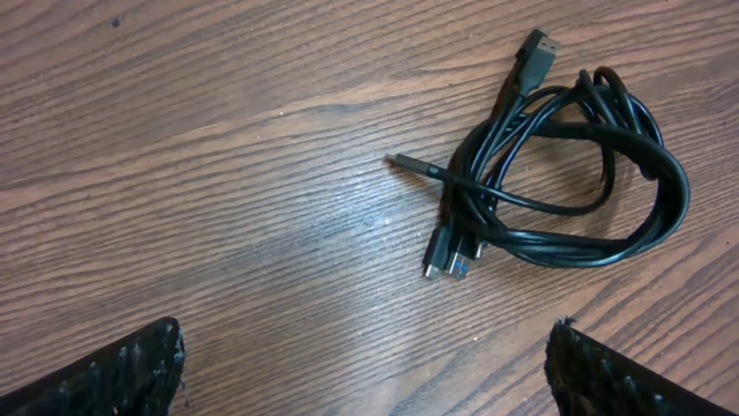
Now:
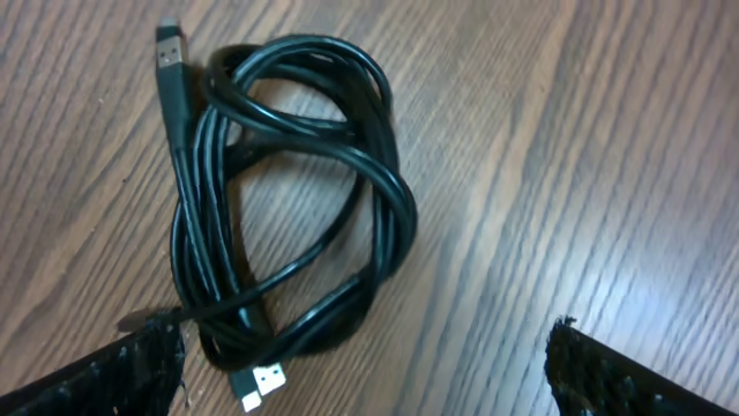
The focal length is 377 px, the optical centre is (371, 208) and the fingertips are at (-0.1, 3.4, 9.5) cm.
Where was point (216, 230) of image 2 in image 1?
[509, 153]
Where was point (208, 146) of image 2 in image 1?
[543, 110]
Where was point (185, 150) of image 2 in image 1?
[522, 98]
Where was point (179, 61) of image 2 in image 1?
[553, 54]
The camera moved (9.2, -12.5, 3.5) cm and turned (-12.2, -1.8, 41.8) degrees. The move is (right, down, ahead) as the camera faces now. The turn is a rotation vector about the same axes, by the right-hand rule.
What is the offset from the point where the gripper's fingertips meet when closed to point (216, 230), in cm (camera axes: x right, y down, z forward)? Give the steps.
In image 1: (509, 153)
Lens distortion: small
Corrected for the turn = (509, 153) rotated by (12.2, 1.8, -41.8) degrees = (425, -19)
Shift in y = -19 - 230 = -249 px
Pixels from centre = -19 - 208 = -227 px
Depth = (focal length * move down - pixels from centre * move ahead) / shift = (377 * (-12.5) - (-227) * 3.5) / (-249) = (-4712.5 - (-794.5)) / (-249) = -3918 / (-249) = 15.7 cm
Right of the camera = (x - centre x) * depth / focal length = (216 - 371) * 15.7 / 377 = -6.5 cm
Down from the camera = (y - centre y) * depth / focal length = (230 - 208) * 15.7 / 377 = 0.9 cm
From the fingertips = (right, down, depth) - fingertips = (-6.5, 0.9, 15.7) - (-0.1, 3.4, 9.5) = (-6.4, -2.5, 6.2) cm
Between the fingers? no
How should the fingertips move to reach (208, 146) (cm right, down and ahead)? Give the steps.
In image 1: (543, 110)
Lens distortion: small
Corrected for the turn = (543, 110) rotated by (12.2, 1.8, -41.8) degrees = (423, -87)
Shift in y = -87 - 146 = -233 px
Pixels from centre = -87 - 208 = -295 px
Depth = (focal length * move down - pixels from centre * move ahead) / shift = (377 * (-12.5) - (-295) * 3.5) / (-233) = (-4712.5 - (-1032.5)) / (-233) = -3680 / (-233) = 15.8 cm
Right of the camera = (x - centre x) * depth / focal length = (208 - 371) * 15.8 / 377 = -6.8 cm
Down from the camera = (y - centre y) * depth / focal length = (146 - 208) * 15.8 / 377 = -2.6 cm
From the fingertips = (right, down, depth) - fingertips = (-6.8, -2.6, 15.8) - (-0.1, 3.4, 9.5) = (-6.7, -6.0, 6.3) cm
Between the fingers? no
